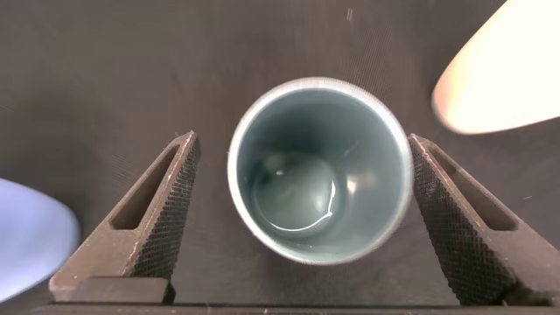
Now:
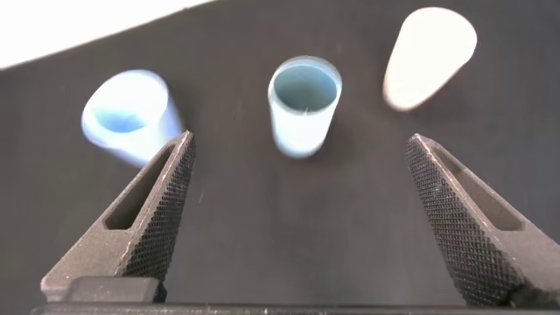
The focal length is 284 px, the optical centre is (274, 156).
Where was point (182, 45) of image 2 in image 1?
[58, 15]
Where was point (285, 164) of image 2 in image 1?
[270, 258]
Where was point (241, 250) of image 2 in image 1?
out of view
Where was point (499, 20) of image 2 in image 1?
out of view
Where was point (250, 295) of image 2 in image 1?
out of view
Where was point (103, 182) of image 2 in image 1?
out of view
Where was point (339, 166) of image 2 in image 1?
[368, 257]
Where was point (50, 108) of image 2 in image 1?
out of view
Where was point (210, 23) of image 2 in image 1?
out of view
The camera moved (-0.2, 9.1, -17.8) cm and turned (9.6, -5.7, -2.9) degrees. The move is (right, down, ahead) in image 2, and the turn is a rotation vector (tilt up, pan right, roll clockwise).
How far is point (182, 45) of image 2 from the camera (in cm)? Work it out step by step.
Same point in image 1: (58, 15)
Lens distortion: small
Without the rotation = (58, 15) rotated by (-9.6, 5.7, 2.9) degrees = (117, 68)
Shift in x = 117 - 182 = -65 px
Pixels from centre = 117 - 274 = -157 px
Depth = (focal length * move right - pixels from centre * move ahead) / shift = (284 * (-0.2) - (-157) * (-17.8)) / (-65) = (-56.8 - 2794.6) / (-65) = -2851.4 / (-65) = 43.9 cm
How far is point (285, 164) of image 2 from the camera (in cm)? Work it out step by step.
Same point in image 1: (270, 258)
Lens distortion: small
Without the rotation = (270, 258) rotated by (-9.6, 5.7, 2.9) degrees = (292, 317)
Shift in y = 317 - 164 = 153 px
Pixels from centre = 317 - 156 = 161 px
Depth = (focal length * move down - pixels from centre * move ahead) / shift = (284 * 9.1 - 161 * (-17.8)) / 153 = (2584.4 - (-2865.8)) / 153 = 5450.2 / 153 = 35.6 cm
